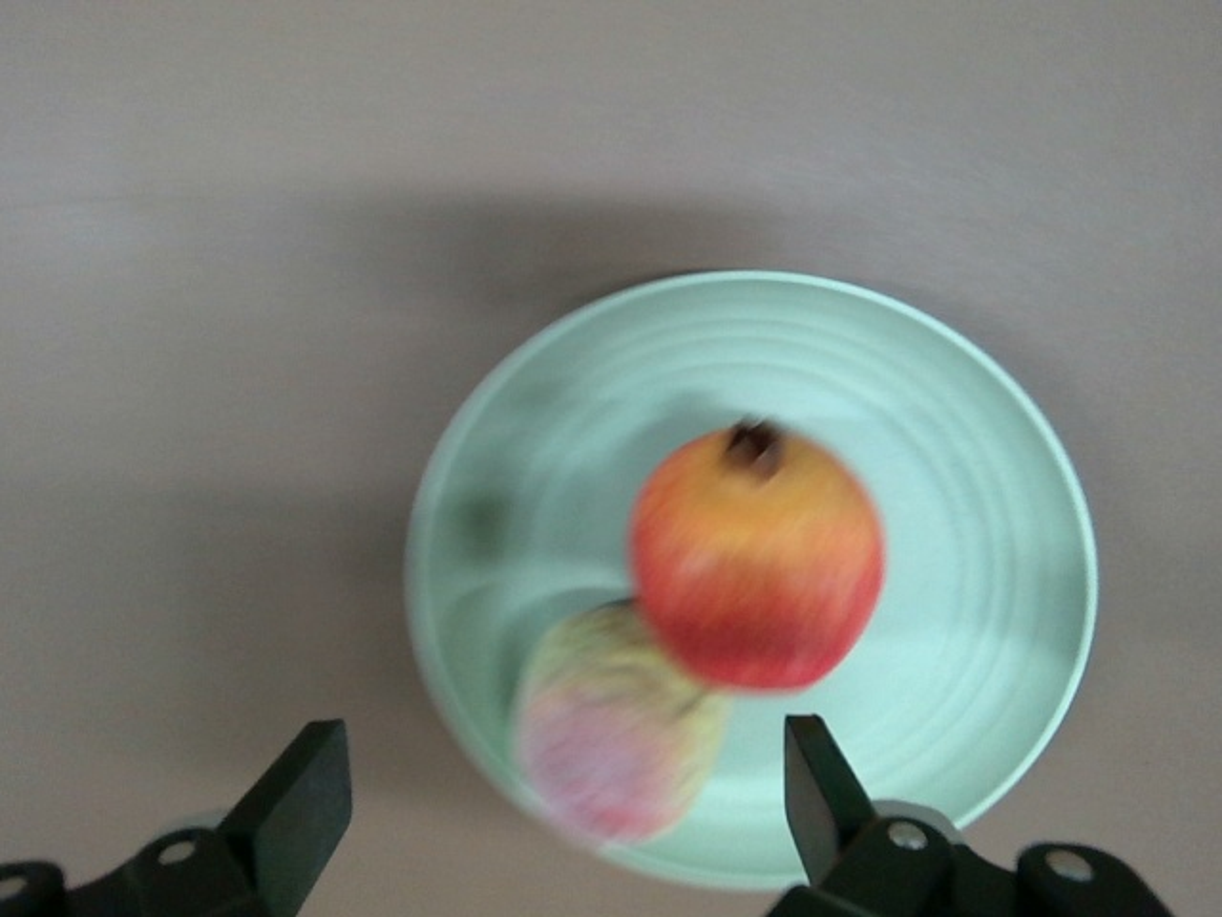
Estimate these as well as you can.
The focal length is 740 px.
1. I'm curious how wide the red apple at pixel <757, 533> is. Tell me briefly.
The physical width of the red apple at pixel <757, 533> comes out to 0.071 m.
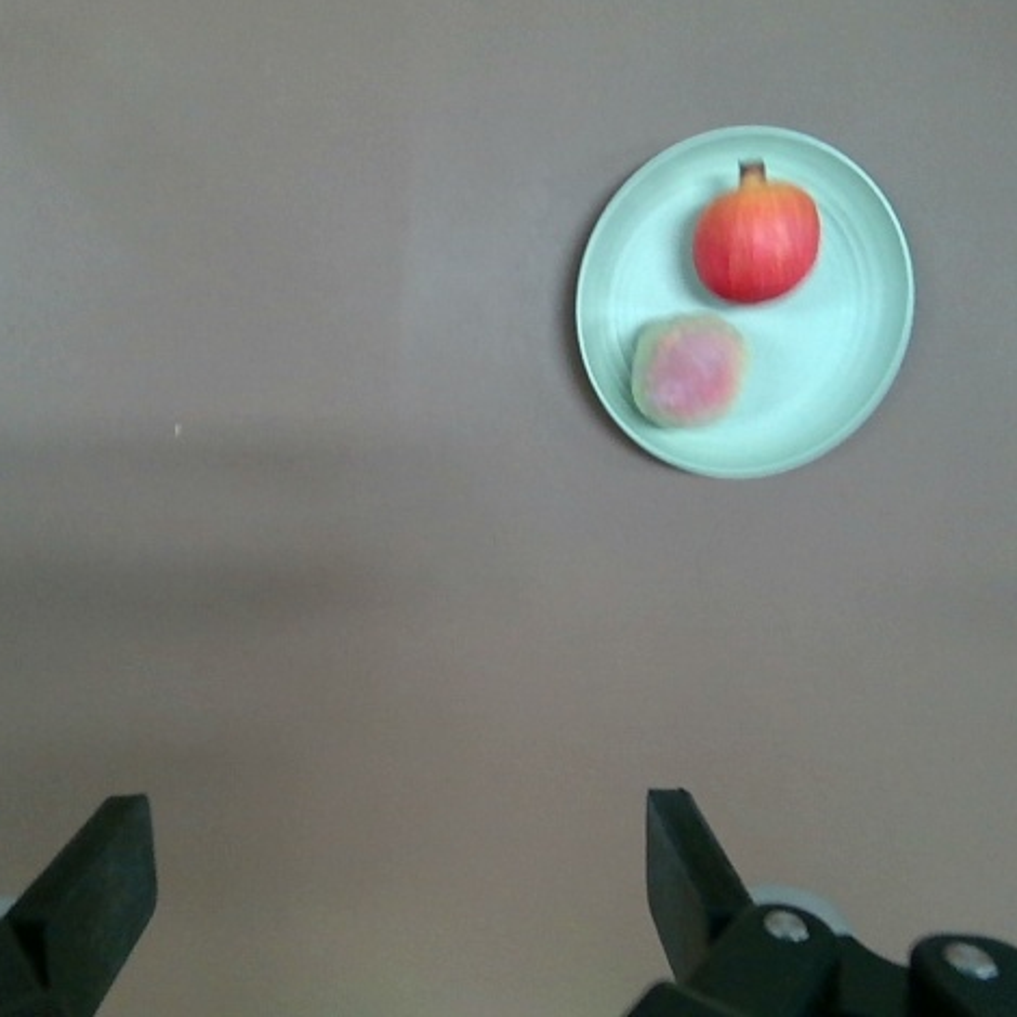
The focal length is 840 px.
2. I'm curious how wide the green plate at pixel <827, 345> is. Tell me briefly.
The physical width of the green plate at pixel <827, 345> comes out to 0.225 m.
